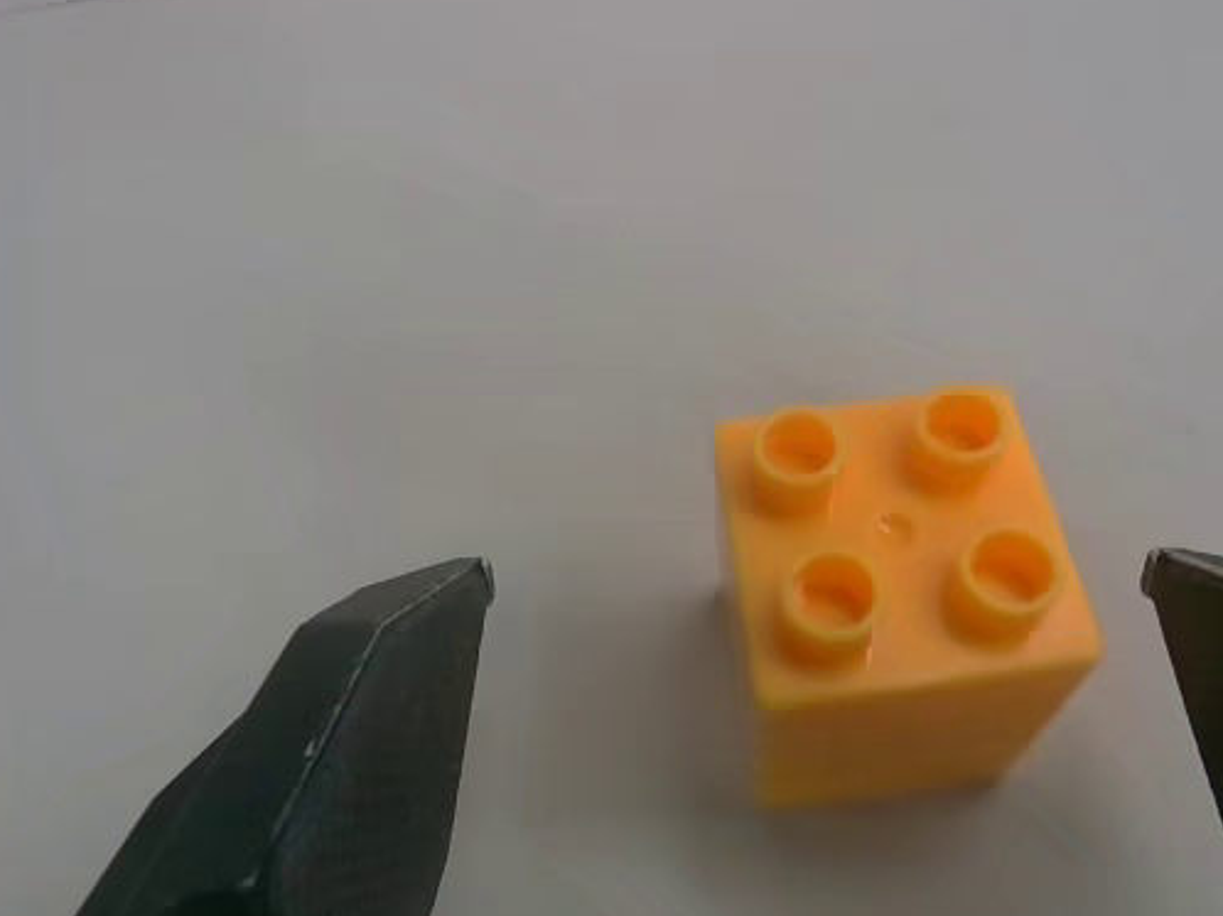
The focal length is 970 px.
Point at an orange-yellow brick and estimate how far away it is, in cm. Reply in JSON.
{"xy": [897, 588], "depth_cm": 8.8}
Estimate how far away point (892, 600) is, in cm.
8.7
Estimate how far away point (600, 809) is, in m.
0.102
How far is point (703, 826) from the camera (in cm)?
10.2
